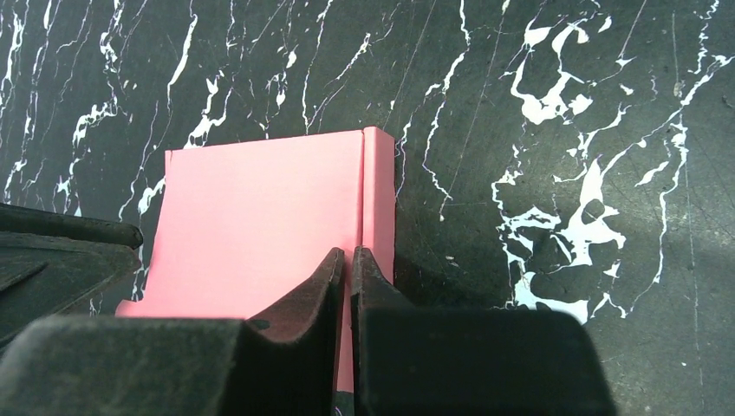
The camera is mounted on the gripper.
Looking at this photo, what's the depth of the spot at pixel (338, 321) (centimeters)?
Close to 13.1 centimeters.
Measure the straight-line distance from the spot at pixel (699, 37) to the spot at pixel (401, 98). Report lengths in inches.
Close to 4.3 inches.
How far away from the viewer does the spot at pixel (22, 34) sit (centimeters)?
It's roughly 35.4 centimeters from the lens.
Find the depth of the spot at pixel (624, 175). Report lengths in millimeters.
It's 136 millimeters away.
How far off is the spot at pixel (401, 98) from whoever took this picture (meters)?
I'd estimate 0.177 meters.
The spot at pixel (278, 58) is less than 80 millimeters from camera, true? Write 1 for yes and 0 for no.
0
